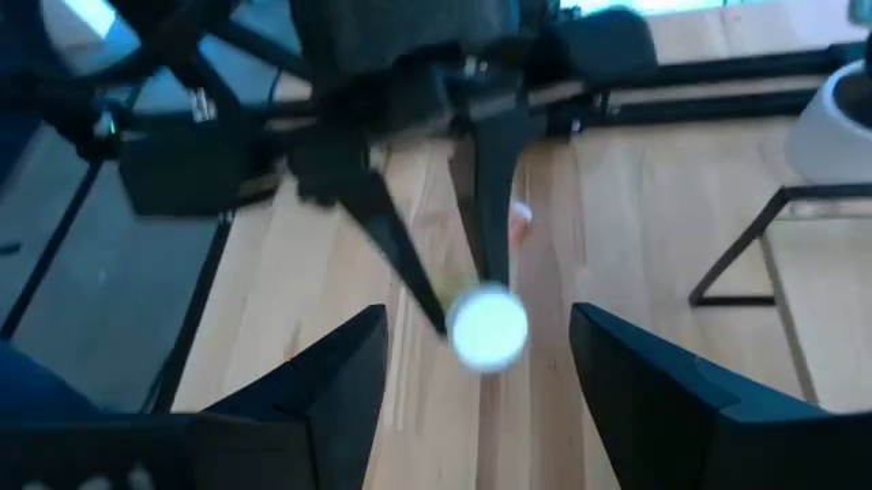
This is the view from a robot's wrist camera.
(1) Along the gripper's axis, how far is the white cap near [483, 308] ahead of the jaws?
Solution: Approximately 0.028 m.
